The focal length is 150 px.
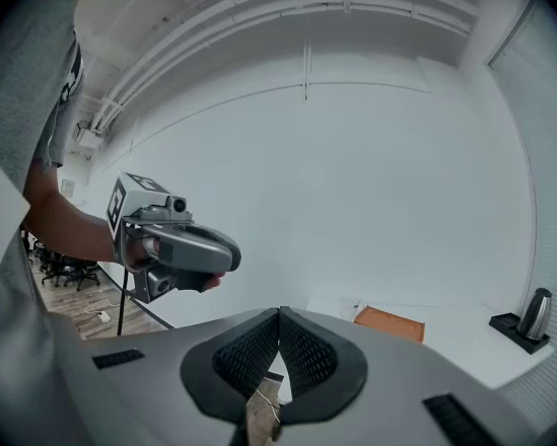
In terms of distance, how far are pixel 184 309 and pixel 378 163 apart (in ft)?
5.828

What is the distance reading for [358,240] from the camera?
0.737 metres

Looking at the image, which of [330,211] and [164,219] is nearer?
[164,219]

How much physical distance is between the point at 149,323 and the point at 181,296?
2.349ft

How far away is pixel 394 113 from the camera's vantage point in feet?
2.286

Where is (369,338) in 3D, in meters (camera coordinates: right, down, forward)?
(0.047, 0.058, 0.059)

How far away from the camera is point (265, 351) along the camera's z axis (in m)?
0.084

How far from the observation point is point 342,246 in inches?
29.92

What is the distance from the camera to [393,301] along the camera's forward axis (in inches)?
25.66

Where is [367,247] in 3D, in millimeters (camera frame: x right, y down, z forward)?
(462, 124, 720)

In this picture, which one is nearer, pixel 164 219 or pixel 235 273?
pixel 164 219

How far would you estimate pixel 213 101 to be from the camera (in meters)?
1.120

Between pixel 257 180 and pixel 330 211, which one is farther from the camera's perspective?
pixel 257 180

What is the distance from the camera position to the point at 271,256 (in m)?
0.875

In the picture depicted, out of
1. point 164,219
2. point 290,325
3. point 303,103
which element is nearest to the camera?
point 290,325

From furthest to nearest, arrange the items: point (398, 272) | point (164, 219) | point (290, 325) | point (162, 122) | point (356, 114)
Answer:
1. point (162, 122)
2. point (356, 114)
3. point (398, 272)
4. point (164, 219)
5. point (290, 325)

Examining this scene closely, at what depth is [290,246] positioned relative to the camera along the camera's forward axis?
2.767 feet

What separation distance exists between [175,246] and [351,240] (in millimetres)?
789

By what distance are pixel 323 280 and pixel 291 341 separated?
2.511 ft

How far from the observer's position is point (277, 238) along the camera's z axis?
0.869 meters

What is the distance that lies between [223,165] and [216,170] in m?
0.067

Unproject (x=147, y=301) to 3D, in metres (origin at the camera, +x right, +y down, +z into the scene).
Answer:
(-0.170, 0.099, 0.147)

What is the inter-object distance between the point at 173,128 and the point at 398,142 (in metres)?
1.903
